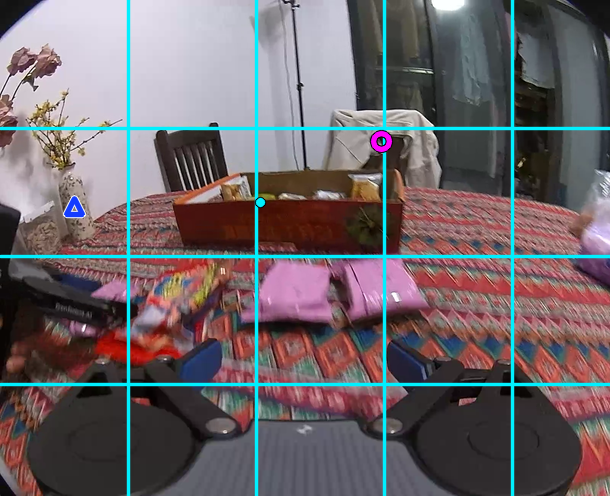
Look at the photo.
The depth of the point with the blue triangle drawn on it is 0.483 m.
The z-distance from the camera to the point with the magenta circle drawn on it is 1.159 m.
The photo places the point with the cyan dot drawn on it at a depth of 0.341 m.
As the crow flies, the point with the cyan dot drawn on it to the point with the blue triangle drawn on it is 0.508 m.
